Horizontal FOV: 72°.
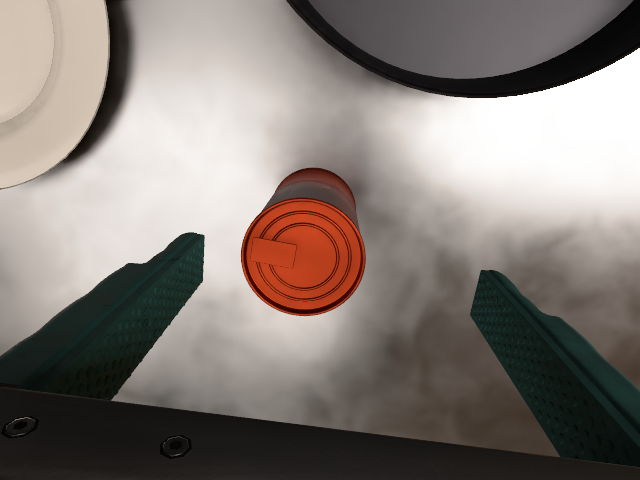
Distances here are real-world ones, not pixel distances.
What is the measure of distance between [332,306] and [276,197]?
2.79 inches

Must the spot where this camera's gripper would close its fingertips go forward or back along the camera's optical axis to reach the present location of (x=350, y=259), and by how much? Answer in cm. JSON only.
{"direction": "forward", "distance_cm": 3.1}

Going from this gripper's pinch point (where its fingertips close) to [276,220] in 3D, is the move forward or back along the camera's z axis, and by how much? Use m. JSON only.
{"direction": "forward", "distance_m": 0.026}

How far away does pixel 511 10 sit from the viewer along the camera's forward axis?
0.984 ft

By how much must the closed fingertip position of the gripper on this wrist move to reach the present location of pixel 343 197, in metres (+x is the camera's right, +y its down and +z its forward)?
(0.006, -0.043, 0.067)

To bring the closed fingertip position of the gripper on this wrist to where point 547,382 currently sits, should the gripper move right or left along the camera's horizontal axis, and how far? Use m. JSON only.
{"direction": "right", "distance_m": 0.061}

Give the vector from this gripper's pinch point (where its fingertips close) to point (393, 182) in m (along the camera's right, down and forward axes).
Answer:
(0.048, -0.062, 0.134)

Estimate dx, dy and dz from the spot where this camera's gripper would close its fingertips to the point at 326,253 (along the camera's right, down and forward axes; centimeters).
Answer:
(-0.6, -0.9, 3.1)

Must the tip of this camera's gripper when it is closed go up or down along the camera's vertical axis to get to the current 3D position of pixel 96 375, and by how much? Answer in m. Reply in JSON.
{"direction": "down", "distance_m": 0.019}

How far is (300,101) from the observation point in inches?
12.86

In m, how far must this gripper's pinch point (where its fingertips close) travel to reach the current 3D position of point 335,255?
0.032

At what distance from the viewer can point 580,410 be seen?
0.119m

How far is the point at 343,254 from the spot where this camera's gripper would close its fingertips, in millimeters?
32

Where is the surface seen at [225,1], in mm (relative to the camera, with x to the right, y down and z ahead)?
(-67, -168, 309)

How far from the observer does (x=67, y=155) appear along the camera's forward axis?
324mm

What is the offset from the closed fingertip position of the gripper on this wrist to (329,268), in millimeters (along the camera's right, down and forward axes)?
(-4, -1, 33)

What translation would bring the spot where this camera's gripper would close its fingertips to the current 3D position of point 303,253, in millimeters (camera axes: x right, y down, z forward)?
(-18, -9, 31)

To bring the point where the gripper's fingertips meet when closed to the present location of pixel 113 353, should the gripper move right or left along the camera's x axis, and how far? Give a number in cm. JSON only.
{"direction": "left", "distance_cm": 6.7}

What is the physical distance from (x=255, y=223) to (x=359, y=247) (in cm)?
5.7

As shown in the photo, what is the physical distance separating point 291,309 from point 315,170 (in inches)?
4.87
